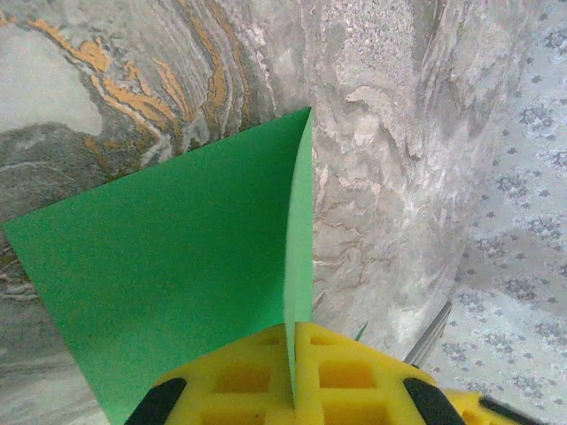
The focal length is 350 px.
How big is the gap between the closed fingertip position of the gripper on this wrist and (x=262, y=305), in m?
0.04

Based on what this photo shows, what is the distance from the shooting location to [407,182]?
0.23 metres

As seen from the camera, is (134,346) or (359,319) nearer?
(134,346)

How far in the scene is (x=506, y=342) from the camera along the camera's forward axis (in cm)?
63.1

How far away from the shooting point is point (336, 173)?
15.4 centimetres

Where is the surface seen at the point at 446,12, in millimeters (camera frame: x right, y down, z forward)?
(91, -115, 198)

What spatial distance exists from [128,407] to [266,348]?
0.05 m

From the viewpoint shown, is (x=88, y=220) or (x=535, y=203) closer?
(x=88, y=220)

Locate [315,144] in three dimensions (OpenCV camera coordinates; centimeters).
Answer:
(1.1, -2.6, 13.4)

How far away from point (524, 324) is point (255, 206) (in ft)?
2.25

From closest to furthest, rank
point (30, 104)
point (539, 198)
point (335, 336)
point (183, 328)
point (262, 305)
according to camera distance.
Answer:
point (30, 104) < point (335, 336) < point (183, 328) < point (262, 305) < point (539, 198)

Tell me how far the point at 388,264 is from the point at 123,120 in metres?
0.22

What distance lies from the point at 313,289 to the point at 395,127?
0.10 meters

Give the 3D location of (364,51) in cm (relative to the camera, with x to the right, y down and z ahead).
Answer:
(3.1, -6.6, 14.2)

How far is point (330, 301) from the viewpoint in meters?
0.19

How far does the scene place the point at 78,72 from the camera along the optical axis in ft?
0.21

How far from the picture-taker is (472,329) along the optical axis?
0.67 m

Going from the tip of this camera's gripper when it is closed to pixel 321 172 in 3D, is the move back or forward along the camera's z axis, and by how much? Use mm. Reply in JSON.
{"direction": "forward", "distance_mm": 50}

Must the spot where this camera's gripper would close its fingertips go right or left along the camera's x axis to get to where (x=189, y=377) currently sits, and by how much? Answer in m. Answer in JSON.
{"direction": "left", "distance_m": 0.020}

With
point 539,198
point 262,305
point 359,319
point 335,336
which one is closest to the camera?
point 335,336

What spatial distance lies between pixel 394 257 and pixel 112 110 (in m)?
0.23

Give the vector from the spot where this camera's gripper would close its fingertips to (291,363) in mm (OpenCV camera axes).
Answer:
(-1, -6, -27)

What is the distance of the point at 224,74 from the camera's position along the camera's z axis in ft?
0.30

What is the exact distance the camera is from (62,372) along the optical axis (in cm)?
8.1

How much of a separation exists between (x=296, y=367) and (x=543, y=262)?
0.67m

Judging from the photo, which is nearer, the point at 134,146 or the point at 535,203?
the point at 134,146

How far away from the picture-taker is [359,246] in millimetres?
202
